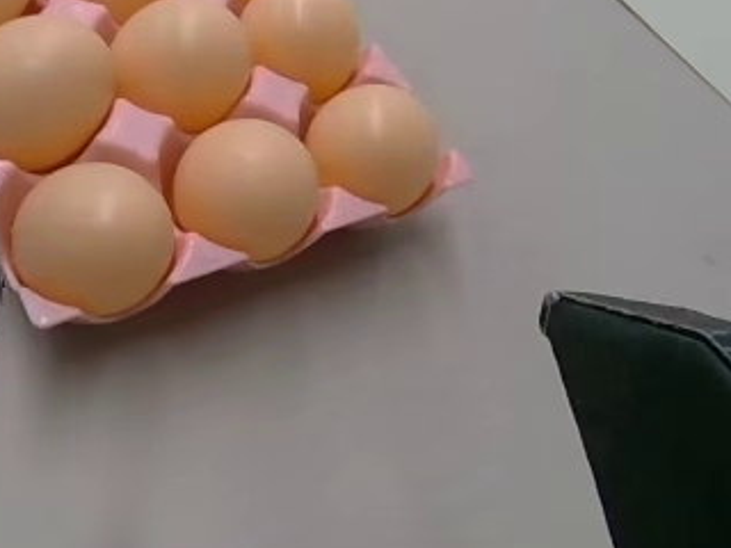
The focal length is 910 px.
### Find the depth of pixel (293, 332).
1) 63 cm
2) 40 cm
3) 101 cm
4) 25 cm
4)

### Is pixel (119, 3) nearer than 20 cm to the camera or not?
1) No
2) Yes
1)

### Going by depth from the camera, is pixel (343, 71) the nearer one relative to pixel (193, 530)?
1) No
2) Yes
1)

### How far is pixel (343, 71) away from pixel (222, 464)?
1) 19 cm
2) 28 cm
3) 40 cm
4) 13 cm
4)

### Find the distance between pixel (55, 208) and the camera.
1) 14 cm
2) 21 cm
2)

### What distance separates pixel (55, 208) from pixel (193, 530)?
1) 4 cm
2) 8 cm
2)

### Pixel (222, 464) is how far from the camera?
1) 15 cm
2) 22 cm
2)

